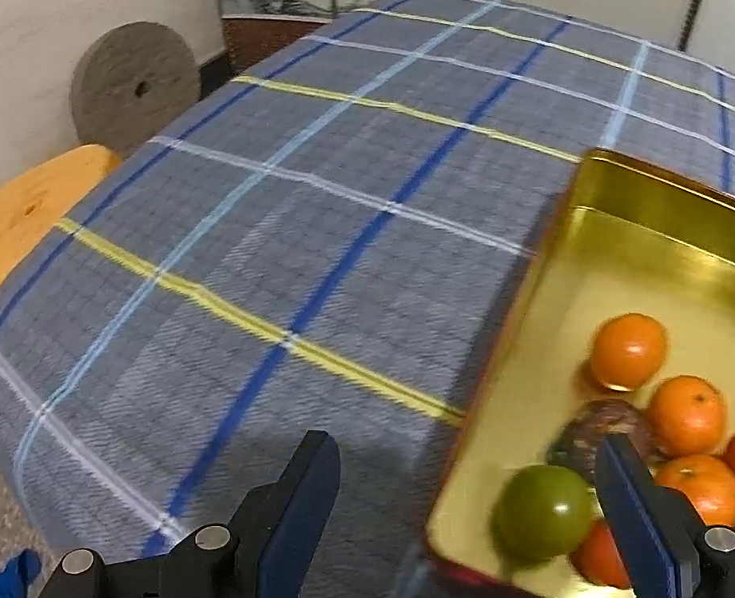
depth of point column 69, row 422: 22.3 centimeters
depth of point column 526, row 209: 29.0 centimeters
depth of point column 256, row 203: 31.3 centimeters
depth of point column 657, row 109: 37.1 centimeters
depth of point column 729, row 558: 5.5 centimeters
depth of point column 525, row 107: 36.9 centimeters
